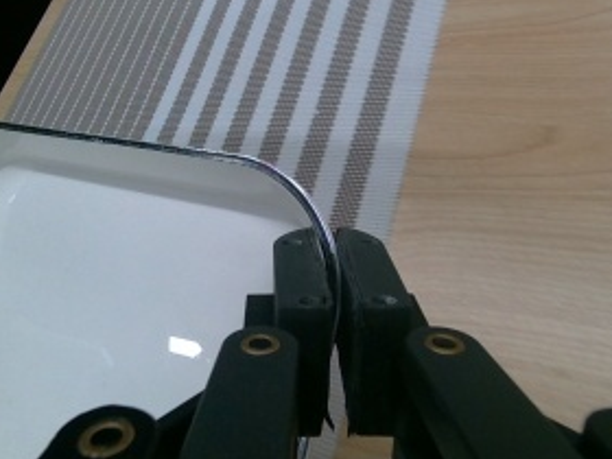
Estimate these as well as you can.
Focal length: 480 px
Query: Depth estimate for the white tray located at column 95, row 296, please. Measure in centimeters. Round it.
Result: ~16 centimeters
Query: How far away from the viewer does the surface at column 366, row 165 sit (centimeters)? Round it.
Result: ~20 centimeters
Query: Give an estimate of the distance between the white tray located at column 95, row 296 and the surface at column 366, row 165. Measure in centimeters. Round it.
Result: ~12 centimeters
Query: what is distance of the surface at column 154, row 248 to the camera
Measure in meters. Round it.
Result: ~0.15 meters
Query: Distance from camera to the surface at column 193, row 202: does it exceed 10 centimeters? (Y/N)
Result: Y
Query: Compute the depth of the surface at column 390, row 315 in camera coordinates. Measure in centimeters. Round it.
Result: ~7 centimeters
